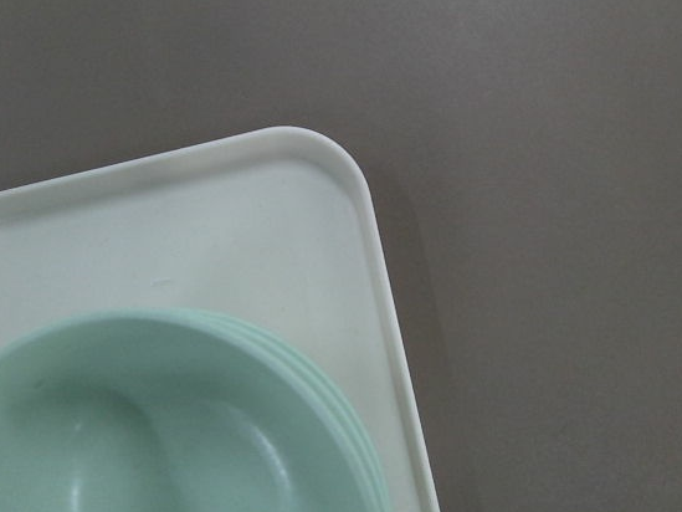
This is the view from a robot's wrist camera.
Distance of pixel 173,255 relative to pixel 59,54? Measure in cm. Roughly is fine. Number only.
10

How much distance lies between pixel 129,172 and pixel 461,423, point to point? Measure in cm. Roughly is fine. Number only.
17

the depth at pixel 59,54? Measure in cm. Roughly is fine. Number only.
25

Please tell me the depth of pixel 129,172 as seen from the camera. Measure in cm. Roughly is fine. Number only.
24

How far back from the lens is pixel 461,423? Measure in cm. Roughly is fine. Number only.
23

Please determine how far apart pixel 155,510 and pixel 626,495 are. Measure in cm. Roughly is fine. Number only.
18

From this vantage point, how far off is pixel 173,255? Measure in cm. Roughly is fine. Number only.
24

